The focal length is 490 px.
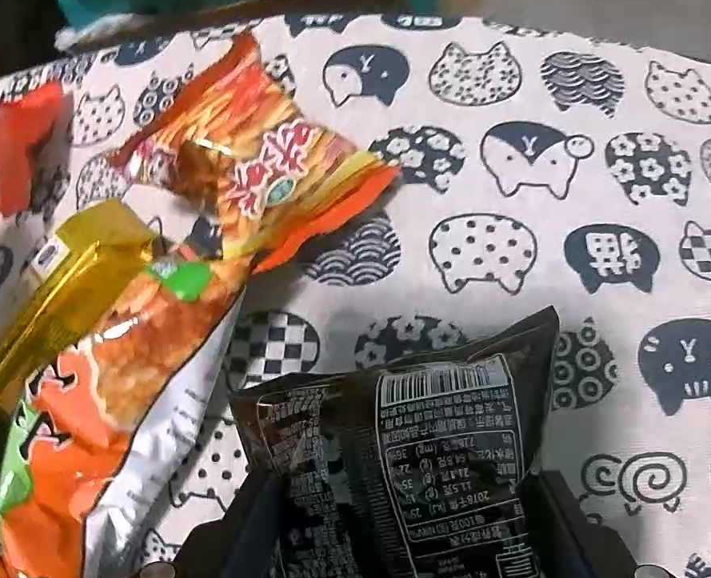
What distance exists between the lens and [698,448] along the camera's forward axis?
13.5 centimetres

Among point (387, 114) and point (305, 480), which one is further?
point (387, 114)

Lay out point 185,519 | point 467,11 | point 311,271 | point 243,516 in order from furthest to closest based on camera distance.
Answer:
point 467,11, point 311,271, point 185,519, point 243,516

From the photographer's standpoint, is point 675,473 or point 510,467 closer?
point 510,467

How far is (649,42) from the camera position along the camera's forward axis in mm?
786

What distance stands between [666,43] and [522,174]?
94.2cm

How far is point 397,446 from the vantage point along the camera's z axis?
10.0cm

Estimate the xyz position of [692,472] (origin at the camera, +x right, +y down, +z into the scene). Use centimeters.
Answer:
(11.6, 6.0, 13.2)

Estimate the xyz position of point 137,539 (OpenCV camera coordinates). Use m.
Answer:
(-0.085, 0.091, 0.157)

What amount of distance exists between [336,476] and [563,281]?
0.119 m

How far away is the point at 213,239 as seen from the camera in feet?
0.682

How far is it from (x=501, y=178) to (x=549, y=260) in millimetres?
41

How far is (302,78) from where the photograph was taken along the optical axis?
0.224m

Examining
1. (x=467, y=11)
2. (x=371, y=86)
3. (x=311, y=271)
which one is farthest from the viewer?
(x=467, y=11)

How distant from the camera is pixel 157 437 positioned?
0.478 ft

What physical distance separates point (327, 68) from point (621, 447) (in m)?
0.206

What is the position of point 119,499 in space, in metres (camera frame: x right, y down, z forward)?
(-0.079, 0.065, 0.137)

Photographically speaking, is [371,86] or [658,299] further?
[371,86]

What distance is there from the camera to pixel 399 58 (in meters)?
0.217

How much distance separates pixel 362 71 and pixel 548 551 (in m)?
0.210

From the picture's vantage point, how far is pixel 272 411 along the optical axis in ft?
0.384

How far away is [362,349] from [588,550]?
0.387 feet

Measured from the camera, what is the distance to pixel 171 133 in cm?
16.6
